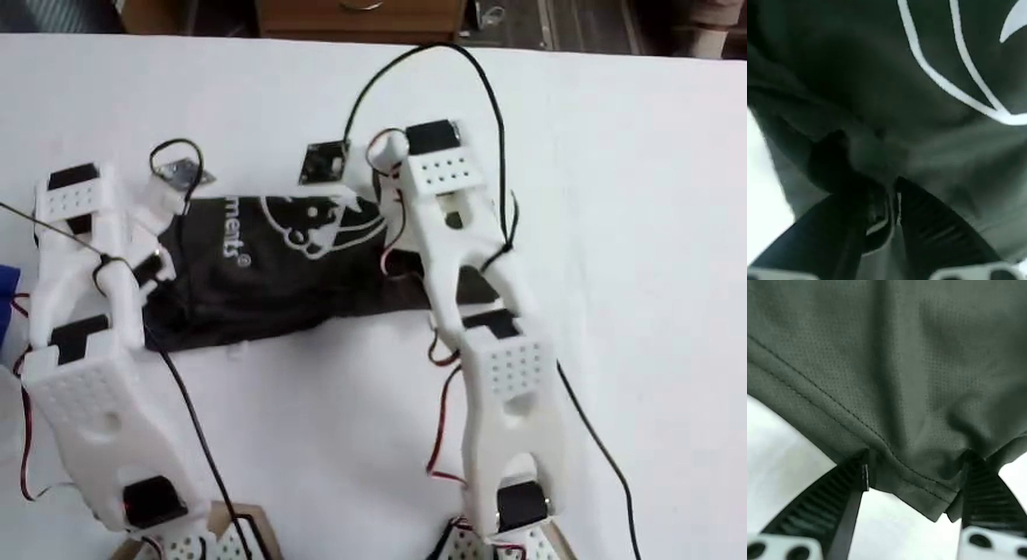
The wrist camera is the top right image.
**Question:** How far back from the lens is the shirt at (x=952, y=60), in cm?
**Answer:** ~12.5 cm

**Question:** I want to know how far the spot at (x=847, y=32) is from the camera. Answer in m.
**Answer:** ~0.126 m

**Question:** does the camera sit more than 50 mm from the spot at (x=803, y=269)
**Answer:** yes

